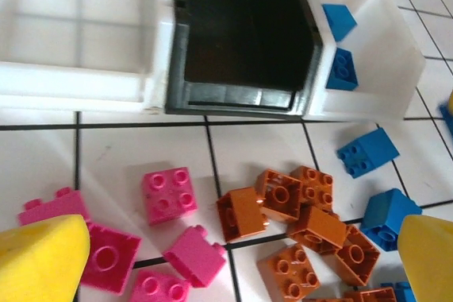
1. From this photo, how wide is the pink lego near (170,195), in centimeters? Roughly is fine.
Approximately 3 cm
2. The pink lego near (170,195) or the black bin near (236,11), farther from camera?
The black bin
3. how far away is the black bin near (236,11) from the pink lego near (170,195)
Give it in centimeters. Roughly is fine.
Approximately 22 cm
